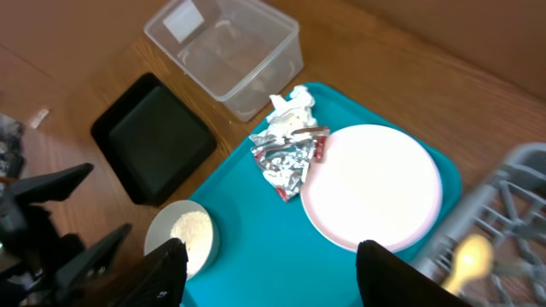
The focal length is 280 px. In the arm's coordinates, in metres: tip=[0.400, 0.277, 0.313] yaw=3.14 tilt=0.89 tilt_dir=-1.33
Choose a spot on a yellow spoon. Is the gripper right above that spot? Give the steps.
Yellow spoon: pixel (473, 255)
Where the gripper would land: (337, 272)
Gap right in the picture ≈ 0.150 m
Gap up in the picture ≈ 0.016 m
Picture right, in the arm's axes = (cos(yaw), sin(yaw)) = (cos(3.14), sin(3.14)) = (-1.000, 0.002)
Picture up, in the arm's axes = (-sin(yaw), cos(yaw)) = (-0.002, -1.000)
Move = gap right × picture right + gap up × picture up = 0.150 × (-1.000, 0.002) + 0.016 × (-0.002, -1.000) = (-0.150, -0.016) m
New position = tip + move = (0.400, 0.277) + (-0.150, -0.016) = (0.250, 0.261) m
Length of the move = √((-0.150)² + (-0.016)²) = 0.151 m
Lined up (within 0.02 m)? 0.151 ≥ 0.02, so no
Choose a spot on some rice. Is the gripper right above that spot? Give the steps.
Rice: pixel (192, 228)
Where the gripper would land: (337, 272)
Gap right in the picture ≈ -0.229 m
Gap up in the picture ≈ 0.066 m
Picture right, in the arm's axes = (cos(yaw), sin(yaw)) = (cos(3.14), sin(3.14)) = (-1.000, 0.002)
Picture up, in the arm's axes = (-sin(yaw), cos(yaw)) = (-0.002, -1.000)
Move = gap right × picture right + gap up × picture up = -0.229 × (-1.000, 0.002) + 0.066 × (-0.002, -1.000) = (0.229, -0.066) m
New position = tip + move = (0.400, 0.277) + (0.229, -0.066) = (0.629, 0.211) m
Length of the move = √(0.229² + (-0.066)²) = 0.238 m
Lined up (within 0.02 m)? 0.238 ≥ 0.02, so no
